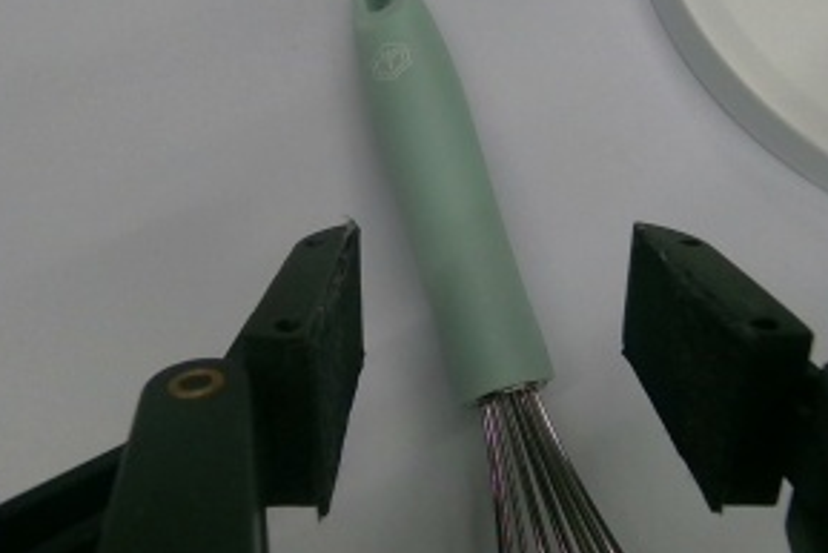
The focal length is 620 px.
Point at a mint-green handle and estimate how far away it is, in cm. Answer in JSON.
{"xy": [414, 90], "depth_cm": 15.2}
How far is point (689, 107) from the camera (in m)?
0.177
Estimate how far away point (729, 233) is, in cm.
16.5
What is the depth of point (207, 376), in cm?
6.9
